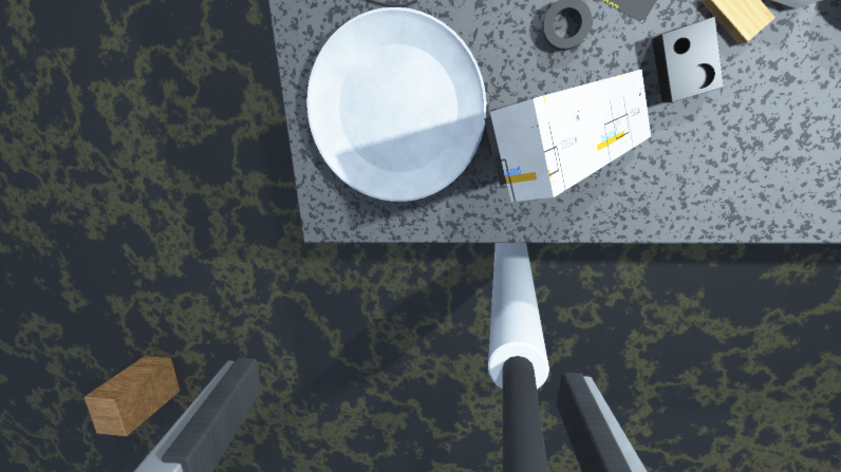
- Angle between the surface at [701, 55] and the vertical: 90 deg
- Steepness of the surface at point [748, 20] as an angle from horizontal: 0 deg
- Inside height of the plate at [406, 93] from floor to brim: 1.8 cm
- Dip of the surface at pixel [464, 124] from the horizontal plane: 24 deg
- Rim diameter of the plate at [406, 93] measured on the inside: 23.2 cm
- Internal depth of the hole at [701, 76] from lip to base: 1.0 cm
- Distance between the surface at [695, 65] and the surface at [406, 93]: 33.6 cm
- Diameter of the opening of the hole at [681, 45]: 1.7 cm
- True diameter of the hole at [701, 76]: 2.6 cm
